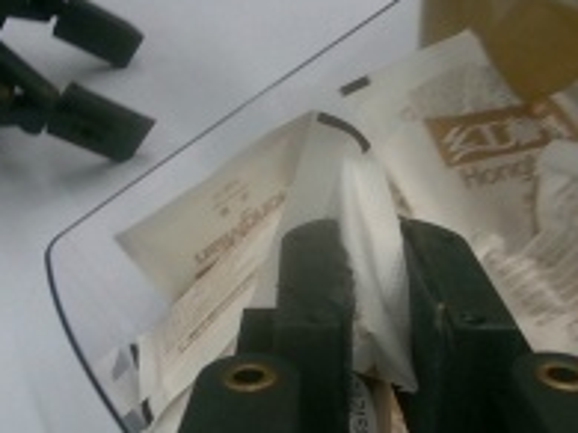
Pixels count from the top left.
distance camera to the point at (x=140, y=289): 224 mm.
farther-by the point at (x=134, y=369) vs the point at (x=558, y=265): 46 mm.
excess range of the point at (x=235, y=13) relative to the point at (x=454, y=54): 173 mm.
depth to the point at (x=401, y=369): 87 mm.
the point at (x=128, y=117) camera depth: 270 mm.
the point at (x=128, y=117)–the point at (x=401, y=369) distance: 210 mm.
